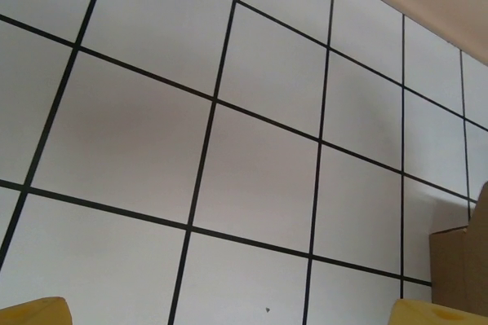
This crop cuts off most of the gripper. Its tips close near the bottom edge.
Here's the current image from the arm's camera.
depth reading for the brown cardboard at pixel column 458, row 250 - 28 centimetres.
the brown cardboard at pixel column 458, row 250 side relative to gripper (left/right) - Right.
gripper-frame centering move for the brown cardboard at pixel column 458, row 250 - Right by 20 centimetres, down by 9 centimetres.
